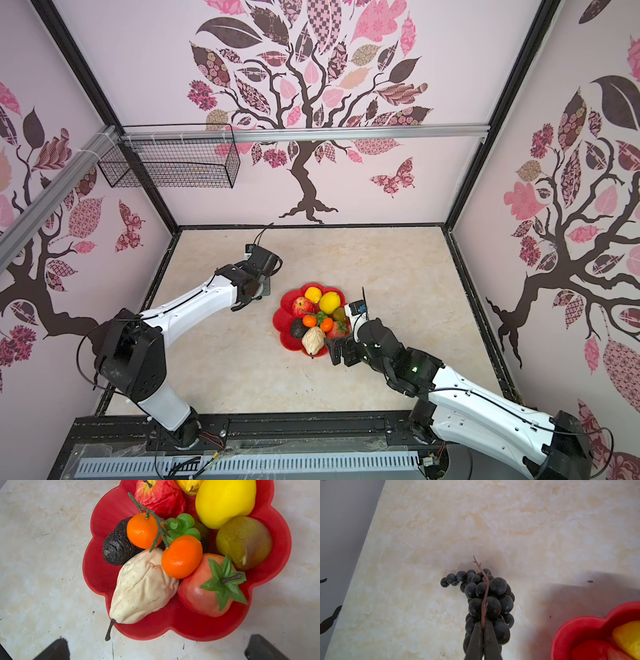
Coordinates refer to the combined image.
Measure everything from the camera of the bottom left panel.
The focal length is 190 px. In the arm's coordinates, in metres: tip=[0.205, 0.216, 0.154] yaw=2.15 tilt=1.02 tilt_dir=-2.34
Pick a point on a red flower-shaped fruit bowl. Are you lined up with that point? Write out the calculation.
Red flower-shaped fruit bowl: pixel (98, 569)
Going straight down, the gripper lands at: (203, 653)
Gap right in the image ≈ -0.124 m
Gap up in the image ≈ 0.093 m
Image right, in the arm's axes = (cos(yaw), sin(yaw)) = (cos(2.15), sin(2.15)) = (-0.547, 0.837)
Image up, in the arm's axes = (-sin(yaw), cos(yaw)) = (-0.837, -0.547)
Move = gap right × image right + gap up × image up = -0.124 × (-0.547, 0.837) + 0.093 × (-0.837, -0.547) = (-0.010, -0.155) m
Target = tip + move = (0.205, 0.216) + (-0.010, -0.155) = (0.195, 0.061) m
Distance to move = √((-0.010)² + (-0.155)²) = 0.155 m
Lined up (within 0.02 m)? 0.155 ≥ 0.02, so no
